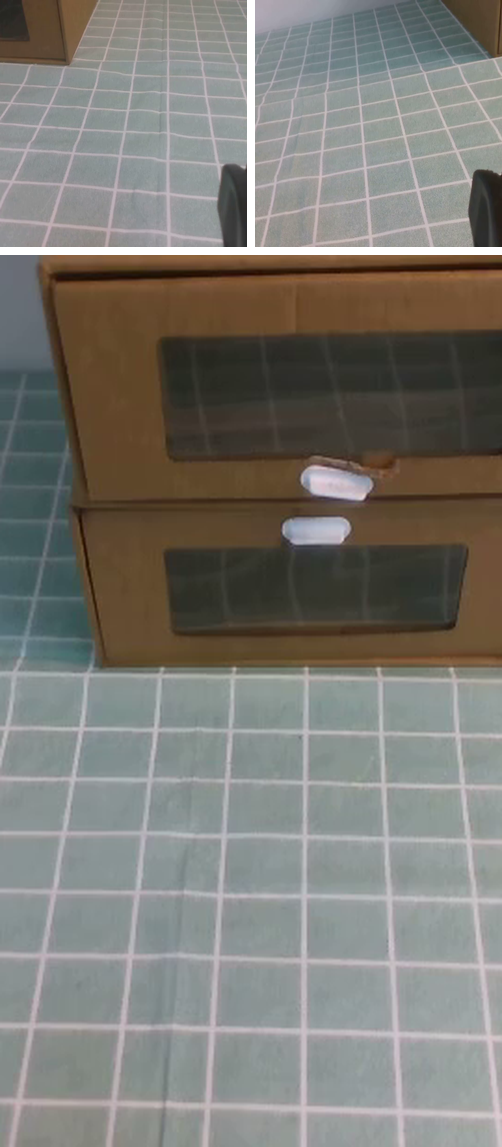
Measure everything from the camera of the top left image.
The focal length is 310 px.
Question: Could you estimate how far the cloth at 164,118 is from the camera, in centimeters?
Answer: 35.8 centimeters.

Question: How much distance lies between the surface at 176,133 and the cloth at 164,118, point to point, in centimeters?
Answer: 2.8 centimeters.

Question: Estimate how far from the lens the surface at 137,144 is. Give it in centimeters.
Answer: 32.5 centimeters.

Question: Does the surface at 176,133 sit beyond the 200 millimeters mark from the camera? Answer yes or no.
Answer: Yes.

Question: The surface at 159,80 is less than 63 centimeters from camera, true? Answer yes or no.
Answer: Yes.

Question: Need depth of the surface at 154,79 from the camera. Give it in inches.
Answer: 16.7 inches.

